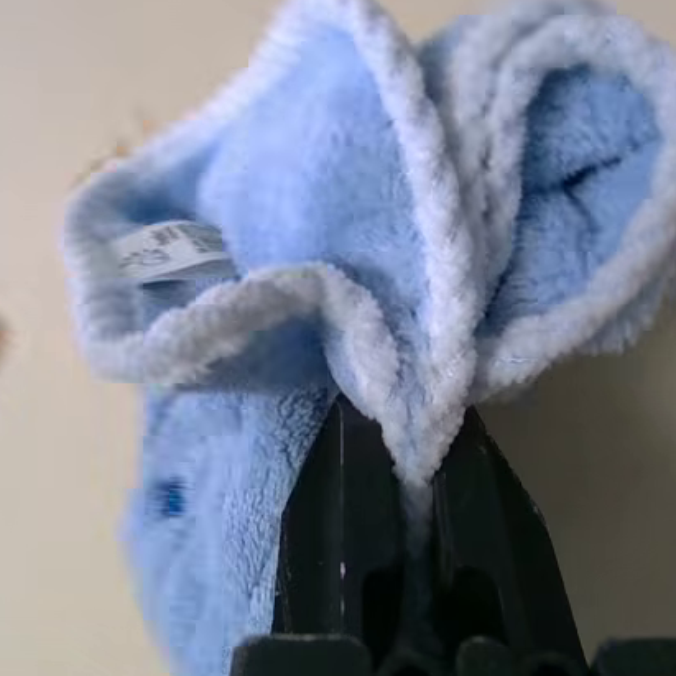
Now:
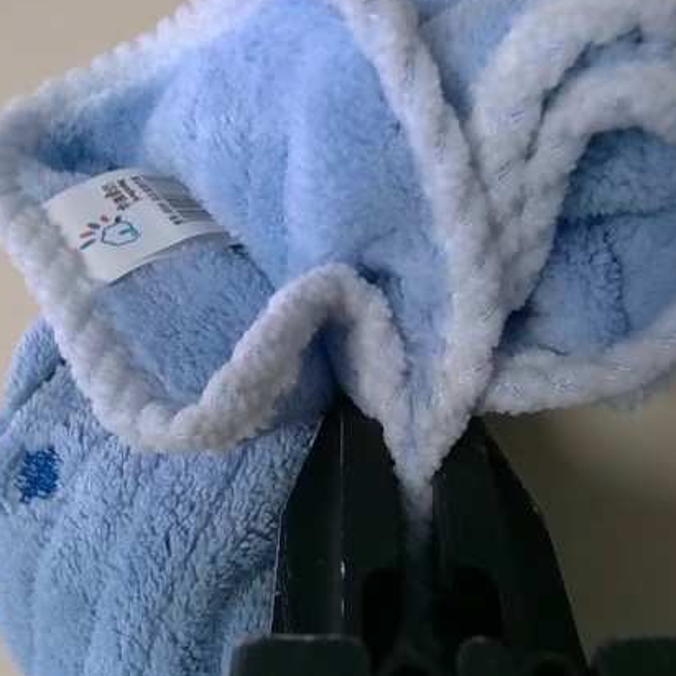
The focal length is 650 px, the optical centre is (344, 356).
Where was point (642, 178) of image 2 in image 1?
moved
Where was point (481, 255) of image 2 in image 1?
moved
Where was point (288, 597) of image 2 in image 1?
on the gripper
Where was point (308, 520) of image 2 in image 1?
on the gripper
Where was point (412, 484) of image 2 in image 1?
moved
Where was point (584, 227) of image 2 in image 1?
moved
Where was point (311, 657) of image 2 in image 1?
on the gripper
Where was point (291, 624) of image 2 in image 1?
on the gripper
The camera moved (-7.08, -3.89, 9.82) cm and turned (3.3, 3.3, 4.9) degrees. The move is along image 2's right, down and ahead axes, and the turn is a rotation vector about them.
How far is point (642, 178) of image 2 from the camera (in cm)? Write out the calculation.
Same point in image 1: it moved, so can't triangulate
Depth: about 8.8 cm
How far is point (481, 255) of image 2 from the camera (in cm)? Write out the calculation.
Same point in image 1: it moved, so can't triangulate
Depth: about 8.9 cm
